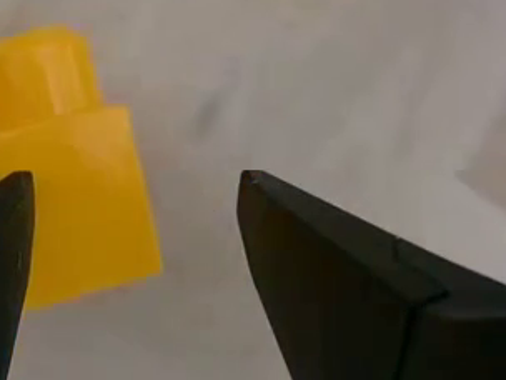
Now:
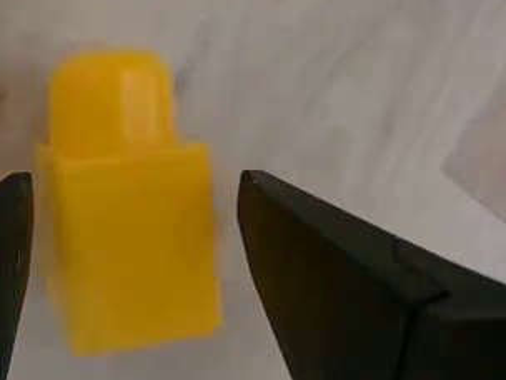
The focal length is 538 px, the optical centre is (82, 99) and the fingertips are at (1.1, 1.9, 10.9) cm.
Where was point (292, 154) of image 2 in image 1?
[314, 168]
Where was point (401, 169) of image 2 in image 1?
[418, 177]
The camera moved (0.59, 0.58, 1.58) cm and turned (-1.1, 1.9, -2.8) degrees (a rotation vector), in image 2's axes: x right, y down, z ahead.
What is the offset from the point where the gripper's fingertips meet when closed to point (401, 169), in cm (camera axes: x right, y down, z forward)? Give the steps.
Same point in image 1: (418, 177)
Lens distortion: small
Corrected for the turn = (418, 177) rotated by (1.1, -1.9, 2.8) degrees = (389, 181)
Disparity in x = 389 - 401 = -12 px
Pixels from centre = 389 - 82 = 307 px
Depth = (focal length * move right - pixels from centre * move ahead) / disparity = (538 * 0.59 - 307 * 1.58) / (-12) = (317.42 - 485.06) / (-12) = -167.64 / (-12) = 14.0 cm
Right of the camera = (x - centre x) * depth / focal length = (401 - 82) * 14.0 / 538 = 8.3 cm
Down from the camera = (y - centre y) * depth / focal length = (169 - 99) * 14.0 / 538 = 1.8 cm
From the fingertips = (right, down, depth) - fingertips = (8.3, 1.8, 14.0) - (1.1, 1.9, 10.9) = (7.2, -0.1, 3.1) cm
If I closed now, would that point be between the fingertips? no
